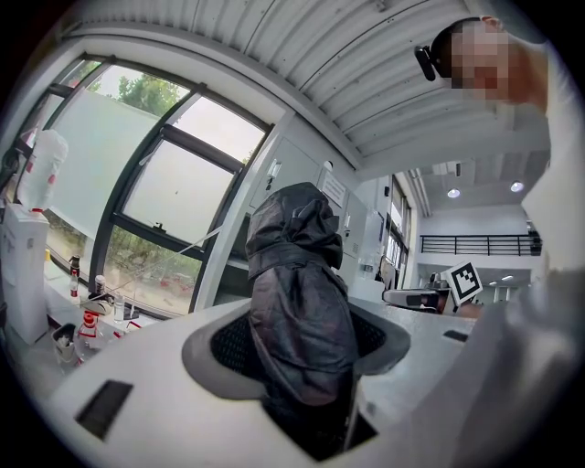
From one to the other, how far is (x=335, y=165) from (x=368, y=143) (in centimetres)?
57.9

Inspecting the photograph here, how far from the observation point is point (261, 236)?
0.337ft

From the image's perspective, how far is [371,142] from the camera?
1448 mm

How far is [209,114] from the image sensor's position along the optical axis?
1005mm

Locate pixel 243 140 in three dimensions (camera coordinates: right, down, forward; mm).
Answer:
(-524, -950, 1221)

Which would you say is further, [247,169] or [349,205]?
[247,169]

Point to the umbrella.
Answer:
[300, 292]

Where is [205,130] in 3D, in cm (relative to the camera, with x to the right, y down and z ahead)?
(-85.1, -97.7, 100.1)

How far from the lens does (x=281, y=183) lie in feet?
2.065

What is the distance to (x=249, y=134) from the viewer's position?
4.111ft

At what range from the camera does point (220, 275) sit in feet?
1.553

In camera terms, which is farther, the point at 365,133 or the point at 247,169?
the point at 365,133

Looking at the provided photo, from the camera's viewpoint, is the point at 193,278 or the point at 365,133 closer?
the point at 193,278

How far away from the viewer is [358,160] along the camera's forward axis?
64.56 inches

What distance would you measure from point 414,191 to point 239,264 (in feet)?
21.503

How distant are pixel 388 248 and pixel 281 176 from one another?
3.566m

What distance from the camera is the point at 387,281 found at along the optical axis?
82.01 inches

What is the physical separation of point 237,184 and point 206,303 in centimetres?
102.3
